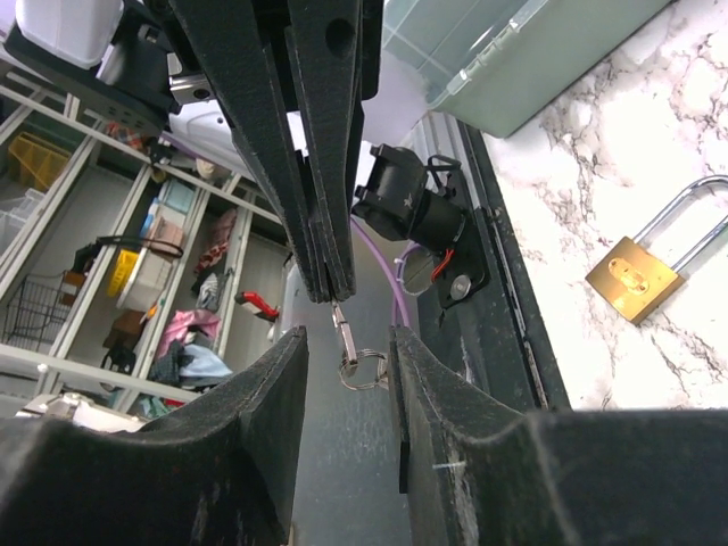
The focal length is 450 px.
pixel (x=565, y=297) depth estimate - 39 centimeters
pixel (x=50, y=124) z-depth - 223 centimeters
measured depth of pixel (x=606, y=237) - 37 centimeters
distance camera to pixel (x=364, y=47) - 15 centimeters
